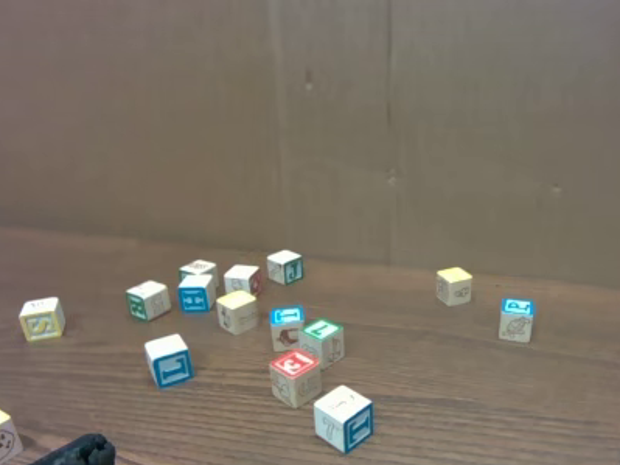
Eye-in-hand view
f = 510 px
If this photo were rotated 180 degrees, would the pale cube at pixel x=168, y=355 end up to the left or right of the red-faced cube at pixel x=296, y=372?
right

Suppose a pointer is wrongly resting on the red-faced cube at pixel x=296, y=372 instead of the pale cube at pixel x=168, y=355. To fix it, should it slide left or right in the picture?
left

